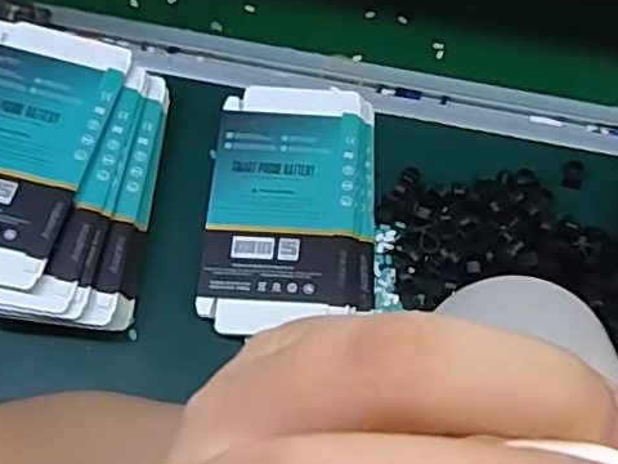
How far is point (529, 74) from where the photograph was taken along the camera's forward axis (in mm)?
530

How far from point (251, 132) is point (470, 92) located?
16.1 centimetres

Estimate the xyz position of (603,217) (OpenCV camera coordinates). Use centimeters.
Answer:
(18.9, -0.9, 45.8)

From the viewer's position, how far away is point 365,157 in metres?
0.48

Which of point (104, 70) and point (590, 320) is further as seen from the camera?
point (104, 70)

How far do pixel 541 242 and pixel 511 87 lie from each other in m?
0.14

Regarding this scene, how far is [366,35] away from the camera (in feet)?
1.77

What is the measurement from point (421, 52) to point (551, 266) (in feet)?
0.63

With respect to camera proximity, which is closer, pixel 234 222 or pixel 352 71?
pixel 234 222

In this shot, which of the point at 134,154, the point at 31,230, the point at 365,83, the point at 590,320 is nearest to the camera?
the point at 590,320

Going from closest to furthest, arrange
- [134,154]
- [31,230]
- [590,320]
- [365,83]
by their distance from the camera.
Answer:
[590,320] < [31,230] < [134,154] < [365,83]

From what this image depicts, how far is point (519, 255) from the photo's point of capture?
43.3cm

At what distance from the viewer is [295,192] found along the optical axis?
45.7 cm

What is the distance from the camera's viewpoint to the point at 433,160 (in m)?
0.48

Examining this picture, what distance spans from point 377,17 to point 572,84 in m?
0.15

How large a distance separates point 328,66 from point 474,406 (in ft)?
1.48

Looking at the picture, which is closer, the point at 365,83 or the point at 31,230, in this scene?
the point at 31,230

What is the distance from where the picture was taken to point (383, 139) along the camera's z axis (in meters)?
0.49

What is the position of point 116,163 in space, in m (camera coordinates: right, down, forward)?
(-0.114, -0.040, 0.451)

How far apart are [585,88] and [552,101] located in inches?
1.06

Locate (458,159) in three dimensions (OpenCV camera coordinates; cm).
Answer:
(10.1, -4.7, 48.7)

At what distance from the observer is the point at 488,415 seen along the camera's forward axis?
0.306 feet

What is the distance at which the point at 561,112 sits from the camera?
0.52 metres
